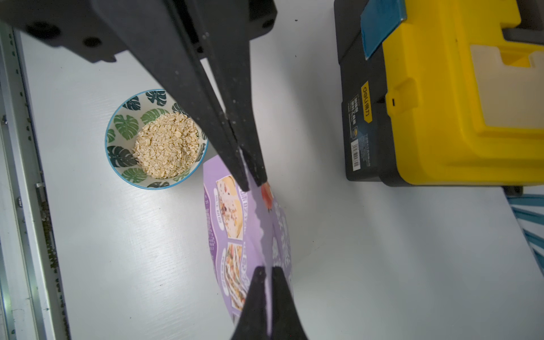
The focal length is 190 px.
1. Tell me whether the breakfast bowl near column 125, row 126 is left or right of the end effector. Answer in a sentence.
To center on the breakfast bowl near column 125, row 126, the arm must translate left.
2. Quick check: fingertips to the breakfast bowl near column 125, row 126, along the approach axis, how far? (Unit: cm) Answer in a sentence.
Projected onto the approach axis, the distance from the fingertips to the breakfast bowl near column 125, row 126 comes to 18.1 cm.
